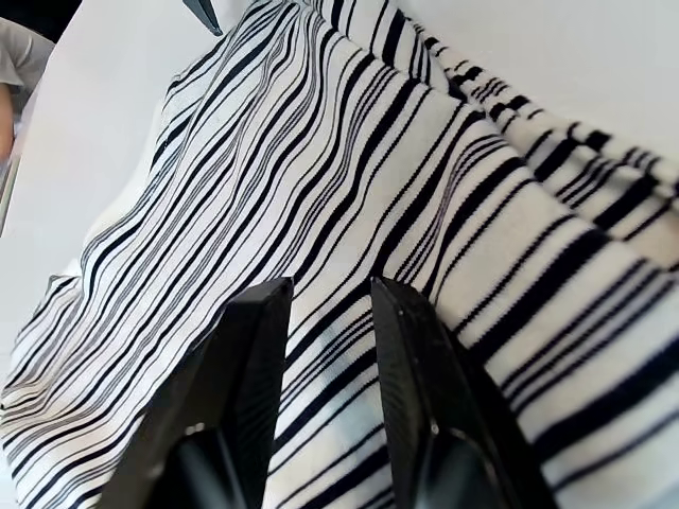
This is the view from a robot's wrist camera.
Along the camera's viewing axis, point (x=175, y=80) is 21.9 centimeters out.
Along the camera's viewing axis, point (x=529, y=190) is 7.9 centimeters out.
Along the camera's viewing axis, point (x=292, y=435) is 10.9 centimeters out.
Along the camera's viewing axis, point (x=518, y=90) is 9.2 centimeters out.
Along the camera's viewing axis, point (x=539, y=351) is 6.9 centimeters out.
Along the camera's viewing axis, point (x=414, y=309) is 7.1 centimeters out.
